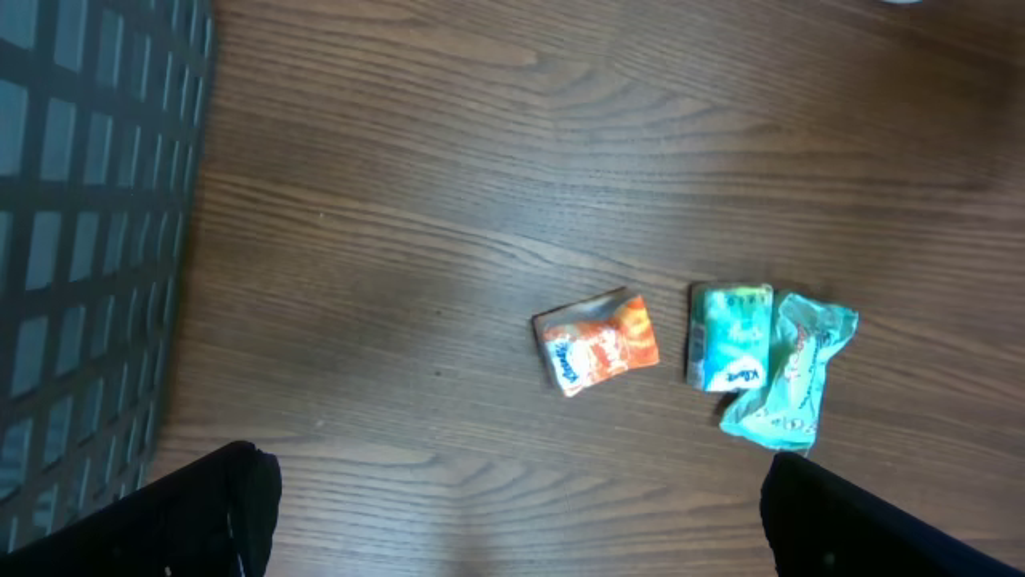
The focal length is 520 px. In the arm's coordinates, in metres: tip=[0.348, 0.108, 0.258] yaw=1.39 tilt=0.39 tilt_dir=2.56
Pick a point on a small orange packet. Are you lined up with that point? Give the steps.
Small orange packet: at (596, 334)
Where the gripper would land: (452, 299)
Offset right in the image ≈ 0.092 m
Offset up in the image ≈ -0.020 m
Image right, in the arm's axes = (cos(yaw), sin(yaw)) = (cos(1.39), sin(1.39)) = (0.180, 0.984)
Image up, in the arm's axes = (-sin(yaw), cos(yaw)) = (-0.984, 0.180)
Move = offset right × image right + offset up × image up = 0.092 × (0.180, 0.984) + (-0.020) × (-0.984, 0.180) = (0.036, 0.087) m
New position = tip + move = (0.348, 0.108) + (0.036, 0.087) = (0.384, 0.195) m
Length of the move = √(0.036² + 0.087²) = 0.094 m
Lined up (within 0.02 m)? 0.094 ≥ 0.02, so no
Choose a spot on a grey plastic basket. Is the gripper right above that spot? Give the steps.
Grey plastic basket: at (104, 58)
Where the gripper would land: (452, 299)
Offset right in the image ≈ -0.130 m
Offset up in the image ≈ 0.106 m
Image right, in the arm's axes = (cos(yaw), sin(yaw)) = (cos(1.39), sin(1.39)) = (0.180, 0.984)
Image up, in the arm's axes = (-sin(yaw), cos(yaw)) = (-0.984, 0.180)
Move = offset right × image right + offset up × image up = -0.130 × (0.180, 0.984) + 0.106 × (-0.984, 0.180) = (-0.128, -0.109) m
New position = tip + move = (0.348, 0.108) + (-0.128, -0.109) = (0.220, -0.001) m
Length of the move = √((-0.128)² + (-0.109)²) = 0.168 m
Lined up (within 0.02 m)? 0.168 ≥ 0.02, so no
